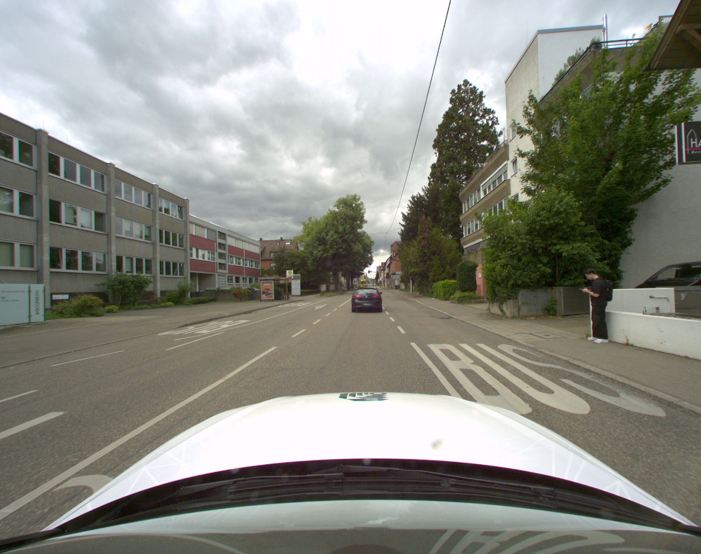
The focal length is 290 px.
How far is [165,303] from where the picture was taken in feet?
90.6

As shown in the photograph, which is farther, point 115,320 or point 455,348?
point 115,320

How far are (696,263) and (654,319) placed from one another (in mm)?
6529

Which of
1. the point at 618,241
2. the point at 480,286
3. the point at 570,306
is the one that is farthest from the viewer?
the point at 480,286

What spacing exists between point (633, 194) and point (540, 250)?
7.04 meters

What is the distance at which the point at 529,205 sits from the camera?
10.6 metres

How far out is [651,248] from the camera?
512 inches

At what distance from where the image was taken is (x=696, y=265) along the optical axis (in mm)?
9200

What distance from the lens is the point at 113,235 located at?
81.5ft

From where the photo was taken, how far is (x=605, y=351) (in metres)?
5.70

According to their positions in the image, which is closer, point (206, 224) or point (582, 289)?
point (582, 289)

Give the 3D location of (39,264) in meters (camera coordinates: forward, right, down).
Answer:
(19.61, -20.26, -0.79)

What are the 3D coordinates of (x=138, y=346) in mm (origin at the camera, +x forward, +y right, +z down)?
(8837, -6314, 2058)

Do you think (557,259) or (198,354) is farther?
(557,259)

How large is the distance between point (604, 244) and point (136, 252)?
33.9m

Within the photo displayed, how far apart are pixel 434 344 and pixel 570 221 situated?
7.46 m

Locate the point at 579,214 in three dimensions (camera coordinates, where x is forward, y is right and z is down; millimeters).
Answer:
(11812, 9482, -2530)

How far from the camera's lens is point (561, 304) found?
1084 centimetres

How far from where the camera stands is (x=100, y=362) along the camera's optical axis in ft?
22.5

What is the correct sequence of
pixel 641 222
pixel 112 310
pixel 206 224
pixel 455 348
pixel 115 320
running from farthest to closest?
pixel 206 224, pixel 112 310, pixel 115 320, pixel 641 222, pixel 455 348

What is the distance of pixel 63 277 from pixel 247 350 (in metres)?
22.6

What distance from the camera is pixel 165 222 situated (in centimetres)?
3138

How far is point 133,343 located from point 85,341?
192 cm
